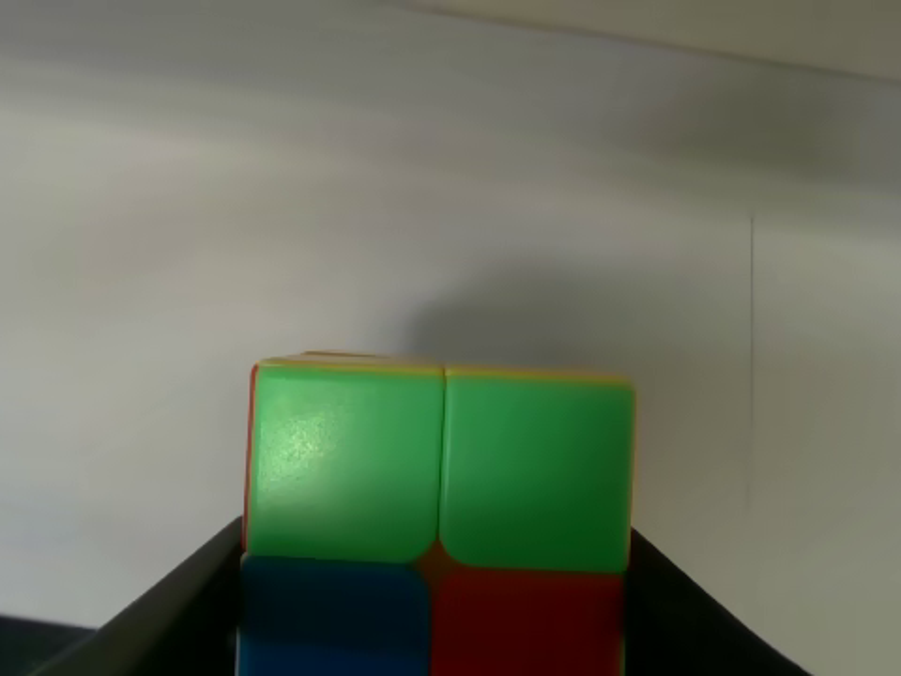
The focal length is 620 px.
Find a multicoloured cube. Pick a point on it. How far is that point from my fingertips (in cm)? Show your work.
Where the fingertips would meet: pixel (434, 533), depth: about 9.9 cm
Multicoloured cube: pixel (442, 472), depth: about 7.9 cm
Ahead = object depth - fingertip depth = 7.9 - 9.9 = -2.0 cm
Right of the fingertips: about 0.1 cm
Down from the fingertips: about -1.4 cm
Total distance = sqrt(ahead^2 + right^2 + down^2) = sqrt((-2.0)^2 + 0.1^2 + (-1.4)^2) = 2.4 cm
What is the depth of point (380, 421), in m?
0.080
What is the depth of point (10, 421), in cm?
16.2
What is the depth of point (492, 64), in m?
0.206
